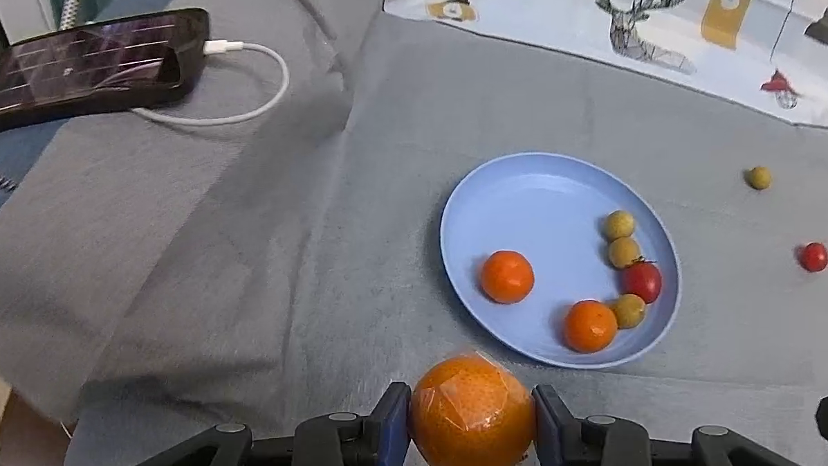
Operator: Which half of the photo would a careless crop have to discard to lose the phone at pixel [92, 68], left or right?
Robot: left
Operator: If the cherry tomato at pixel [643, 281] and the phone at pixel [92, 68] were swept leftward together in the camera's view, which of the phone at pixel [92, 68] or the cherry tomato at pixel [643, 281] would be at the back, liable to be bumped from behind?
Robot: the cherry tomato
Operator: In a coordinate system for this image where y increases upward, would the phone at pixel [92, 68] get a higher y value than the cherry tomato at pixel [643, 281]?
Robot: yes
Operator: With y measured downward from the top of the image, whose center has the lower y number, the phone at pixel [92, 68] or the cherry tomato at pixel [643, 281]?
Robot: the phone
